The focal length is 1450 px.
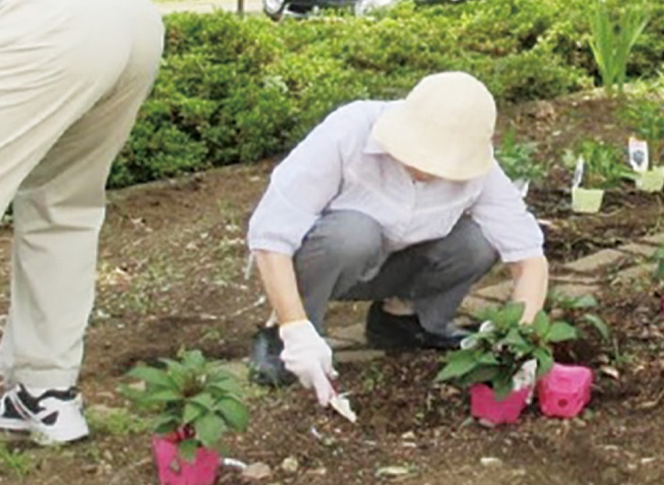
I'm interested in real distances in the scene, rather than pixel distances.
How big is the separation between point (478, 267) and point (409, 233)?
24 centimetres

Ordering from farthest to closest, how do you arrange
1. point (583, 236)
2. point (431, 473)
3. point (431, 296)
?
point (583, 236) > point (431, 296) > point (431, 473)

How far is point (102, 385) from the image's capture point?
3.76 m

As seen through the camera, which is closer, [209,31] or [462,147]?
[462,147]

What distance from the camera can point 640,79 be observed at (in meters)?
8.65

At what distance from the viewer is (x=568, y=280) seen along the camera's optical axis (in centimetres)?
465

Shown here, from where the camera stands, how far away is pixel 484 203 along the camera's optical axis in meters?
3.64

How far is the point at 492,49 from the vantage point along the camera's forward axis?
8.25 metres

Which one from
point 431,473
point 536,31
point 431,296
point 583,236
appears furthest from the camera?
point 536,31

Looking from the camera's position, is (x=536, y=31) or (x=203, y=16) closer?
(x=203, y=16)

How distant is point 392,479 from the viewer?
3070 mm

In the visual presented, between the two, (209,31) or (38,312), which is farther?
(209,31)

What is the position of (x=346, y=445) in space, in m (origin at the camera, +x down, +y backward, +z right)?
(0.46, -3.29, 0.03)

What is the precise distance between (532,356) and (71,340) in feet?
3.44

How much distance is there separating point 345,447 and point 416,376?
0.49 metres

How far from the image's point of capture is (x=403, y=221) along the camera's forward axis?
359 centimetres

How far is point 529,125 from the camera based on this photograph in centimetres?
719

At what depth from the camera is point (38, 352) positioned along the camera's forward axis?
332 centimetres

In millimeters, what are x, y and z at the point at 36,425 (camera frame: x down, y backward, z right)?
(424, -3343, -683)

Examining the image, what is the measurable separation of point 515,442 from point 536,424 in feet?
0.38

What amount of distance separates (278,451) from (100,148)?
2.58ft

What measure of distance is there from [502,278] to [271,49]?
2762 millimetres

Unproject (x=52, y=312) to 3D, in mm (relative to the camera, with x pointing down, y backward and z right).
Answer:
(160, -3304, -639)
